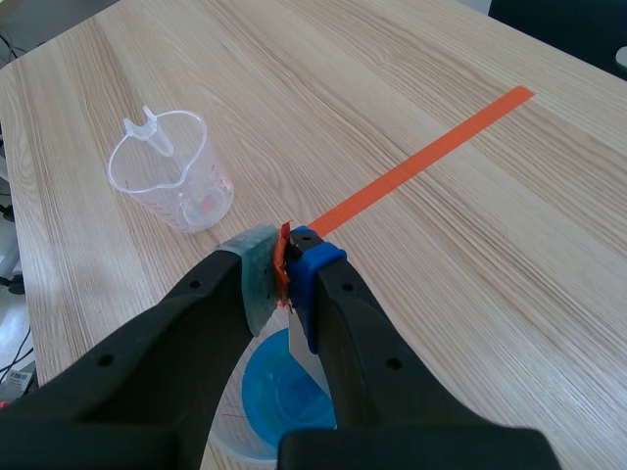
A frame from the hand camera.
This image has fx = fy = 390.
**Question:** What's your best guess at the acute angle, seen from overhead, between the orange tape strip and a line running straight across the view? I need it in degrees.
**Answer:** 31

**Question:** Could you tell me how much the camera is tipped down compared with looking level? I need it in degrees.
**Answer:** 57

